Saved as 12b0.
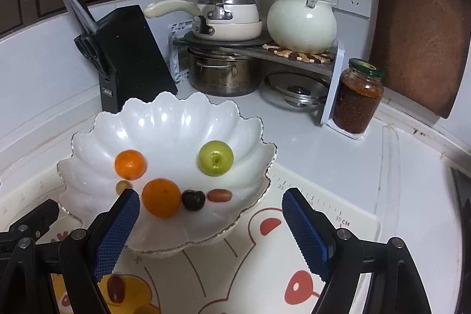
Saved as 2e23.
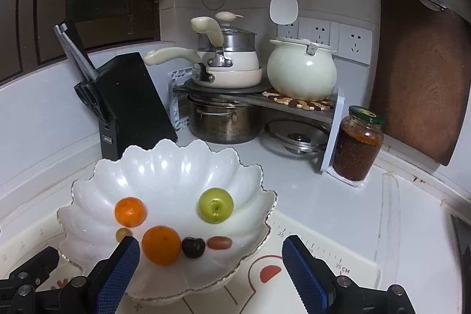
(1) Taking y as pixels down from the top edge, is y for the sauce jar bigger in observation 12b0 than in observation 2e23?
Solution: no
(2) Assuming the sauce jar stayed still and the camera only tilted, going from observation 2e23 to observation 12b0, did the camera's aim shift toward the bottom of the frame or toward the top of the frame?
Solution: toward the bottom of the frame
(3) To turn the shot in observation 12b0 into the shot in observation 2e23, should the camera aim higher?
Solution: yes
